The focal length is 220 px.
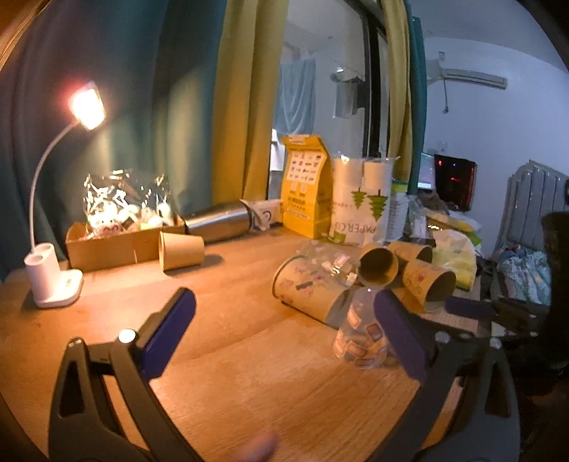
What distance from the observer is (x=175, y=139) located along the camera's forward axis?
0.406 meters

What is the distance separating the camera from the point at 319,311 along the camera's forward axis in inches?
9.71

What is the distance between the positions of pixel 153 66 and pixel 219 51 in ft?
0.559

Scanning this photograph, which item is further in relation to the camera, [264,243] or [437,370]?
[264,243]

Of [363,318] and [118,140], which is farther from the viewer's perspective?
[118,140]

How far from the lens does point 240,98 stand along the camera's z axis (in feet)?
1.420

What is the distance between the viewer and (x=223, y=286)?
0.333 m

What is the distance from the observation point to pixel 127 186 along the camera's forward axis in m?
0.368

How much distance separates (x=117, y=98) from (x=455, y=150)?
2.431 m

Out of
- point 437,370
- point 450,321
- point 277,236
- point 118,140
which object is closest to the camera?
point 437,370

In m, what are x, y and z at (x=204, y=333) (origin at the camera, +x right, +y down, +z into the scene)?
(-0.094, 0.123, 0.228)

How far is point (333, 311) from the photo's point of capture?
251 millimetres

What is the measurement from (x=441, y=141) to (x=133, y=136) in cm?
239.6

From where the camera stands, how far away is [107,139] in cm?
31.5

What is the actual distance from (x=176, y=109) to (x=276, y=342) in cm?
47.1

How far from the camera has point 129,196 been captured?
369 millimetres

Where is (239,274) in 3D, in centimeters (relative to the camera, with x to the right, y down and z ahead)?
(-7.5, 7.7, 37.3)
